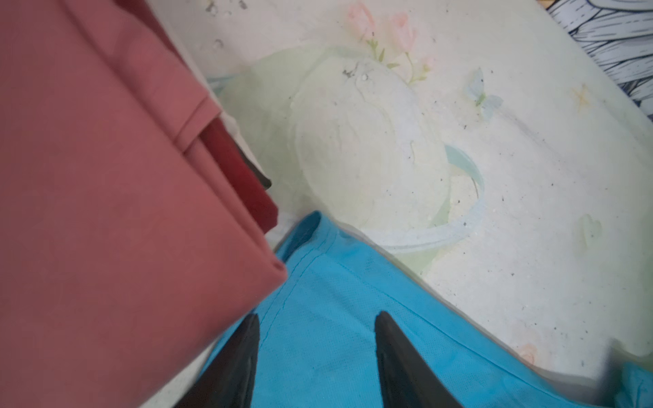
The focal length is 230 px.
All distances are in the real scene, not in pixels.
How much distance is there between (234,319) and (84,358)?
1.84 inches

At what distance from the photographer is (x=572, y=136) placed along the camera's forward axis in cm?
24.6

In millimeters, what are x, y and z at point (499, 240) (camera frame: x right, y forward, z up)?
(167, 211, -38)

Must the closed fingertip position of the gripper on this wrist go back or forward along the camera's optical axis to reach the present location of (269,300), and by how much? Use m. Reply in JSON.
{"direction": "forward", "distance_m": 0.055}

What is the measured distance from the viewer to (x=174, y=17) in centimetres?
13.9

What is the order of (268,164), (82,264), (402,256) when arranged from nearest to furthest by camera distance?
(82,264) < (268,164) < (402,256)

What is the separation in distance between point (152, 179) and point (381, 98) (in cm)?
16.0

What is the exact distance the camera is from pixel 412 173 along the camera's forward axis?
18.5 cm

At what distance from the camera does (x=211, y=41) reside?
144 millimetres

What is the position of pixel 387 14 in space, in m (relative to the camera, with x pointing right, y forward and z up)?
(0.056, 0.183, 0.136)

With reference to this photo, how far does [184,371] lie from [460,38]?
0.315 m

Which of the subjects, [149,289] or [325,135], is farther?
[325,135]

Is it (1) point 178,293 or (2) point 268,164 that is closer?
(1) point 178,293

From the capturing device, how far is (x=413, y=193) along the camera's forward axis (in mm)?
185

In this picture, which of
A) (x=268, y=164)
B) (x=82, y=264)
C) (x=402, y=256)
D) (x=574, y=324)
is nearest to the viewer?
(x=82, y=264)

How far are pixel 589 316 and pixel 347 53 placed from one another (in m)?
0.354

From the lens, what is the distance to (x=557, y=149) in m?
0.239

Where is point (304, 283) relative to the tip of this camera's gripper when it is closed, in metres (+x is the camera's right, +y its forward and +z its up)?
(-0.009, 0.062, -0.005)

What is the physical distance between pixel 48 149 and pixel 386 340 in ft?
0.425

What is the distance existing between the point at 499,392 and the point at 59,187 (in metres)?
0.323

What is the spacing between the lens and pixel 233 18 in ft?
0.488

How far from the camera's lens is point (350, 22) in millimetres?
173

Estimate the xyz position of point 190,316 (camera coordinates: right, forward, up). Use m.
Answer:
(-0.047, 0.084, -0.041)

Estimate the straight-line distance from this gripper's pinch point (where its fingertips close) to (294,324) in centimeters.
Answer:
6.8

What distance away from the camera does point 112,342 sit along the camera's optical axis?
0.078m

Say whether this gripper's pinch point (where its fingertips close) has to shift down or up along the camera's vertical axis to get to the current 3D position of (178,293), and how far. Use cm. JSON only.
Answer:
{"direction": "up", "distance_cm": 1.8}

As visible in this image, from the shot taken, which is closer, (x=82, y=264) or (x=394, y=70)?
(x=82, y=264)
